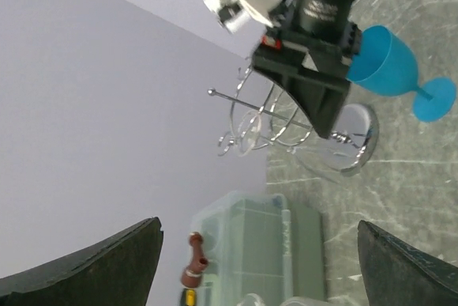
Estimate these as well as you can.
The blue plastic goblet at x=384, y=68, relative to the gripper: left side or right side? right
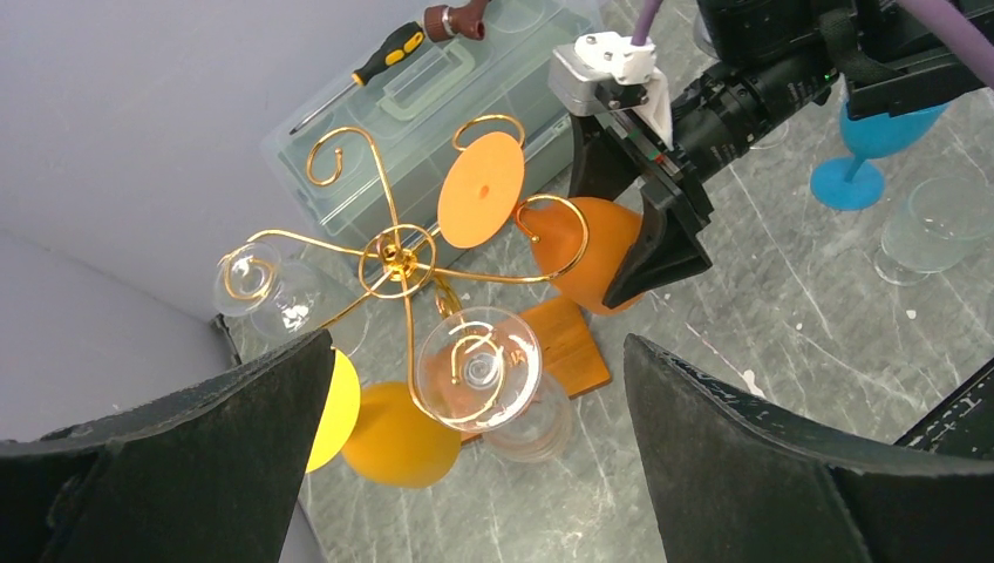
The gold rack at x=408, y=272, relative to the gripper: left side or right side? left
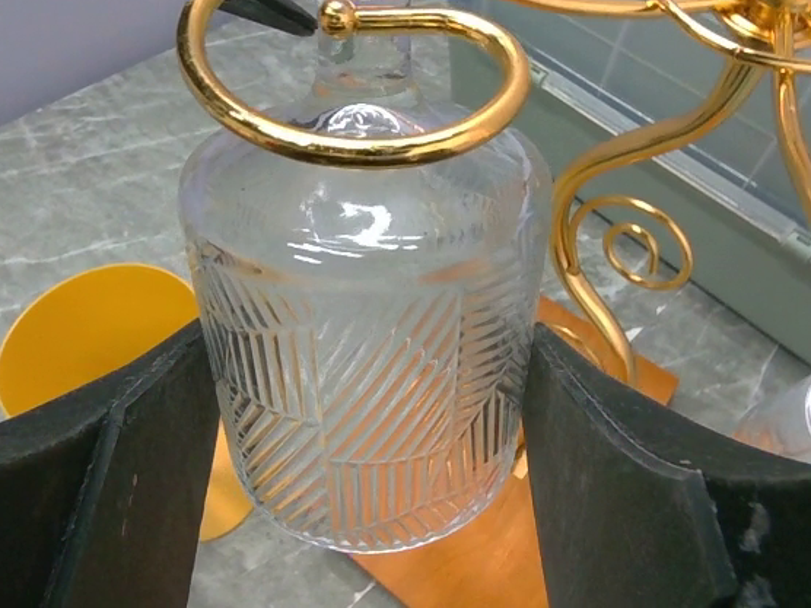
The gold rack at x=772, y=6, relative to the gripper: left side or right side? right
